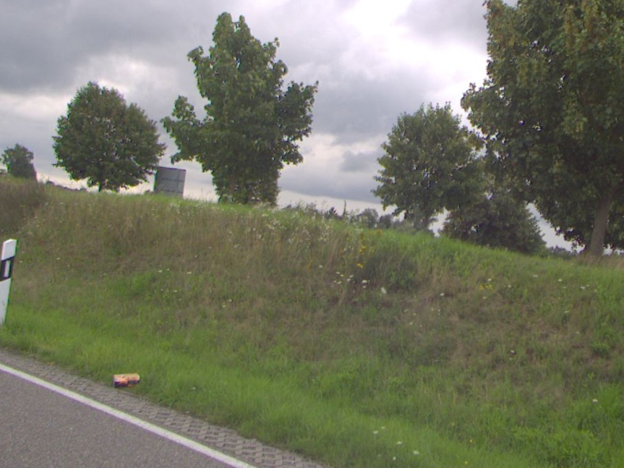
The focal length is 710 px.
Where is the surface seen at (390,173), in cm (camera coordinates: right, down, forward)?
(491, -357, 4377)

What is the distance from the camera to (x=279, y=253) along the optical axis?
11.1 metres

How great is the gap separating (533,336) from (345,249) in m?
3.63

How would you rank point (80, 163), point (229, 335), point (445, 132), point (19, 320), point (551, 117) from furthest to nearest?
point (80, 163), point (445, 132), point (551, 117), point (229, 335), point (19, 320)

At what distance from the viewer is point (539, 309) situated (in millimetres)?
8066

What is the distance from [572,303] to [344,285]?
3.16 meters

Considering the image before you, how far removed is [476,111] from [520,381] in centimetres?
1434

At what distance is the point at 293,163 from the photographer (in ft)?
73.9

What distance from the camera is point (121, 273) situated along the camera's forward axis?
40.2ft

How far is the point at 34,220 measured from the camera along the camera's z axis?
15.3 m

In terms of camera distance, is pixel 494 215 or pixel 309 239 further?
pixel 494 215

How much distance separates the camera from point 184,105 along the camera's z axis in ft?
72.6

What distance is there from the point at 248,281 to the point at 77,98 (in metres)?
57.0

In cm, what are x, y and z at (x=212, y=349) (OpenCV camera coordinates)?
(-121, 138, 903)

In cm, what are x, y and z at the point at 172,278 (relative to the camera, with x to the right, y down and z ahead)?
(-217, 67, 1148)

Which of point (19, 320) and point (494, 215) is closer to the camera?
point (19, 320)

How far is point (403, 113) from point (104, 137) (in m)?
29.2

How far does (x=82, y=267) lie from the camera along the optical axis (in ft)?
42.2

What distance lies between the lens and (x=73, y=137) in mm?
62555

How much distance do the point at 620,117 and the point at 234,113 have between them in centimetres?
1039

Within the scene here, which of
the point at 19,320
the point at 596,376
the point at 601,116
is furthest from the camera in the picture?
the point at 601,116

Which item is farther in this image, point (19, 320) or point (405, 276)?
point (405, 276)

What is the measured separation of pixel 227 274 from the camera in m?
11.2
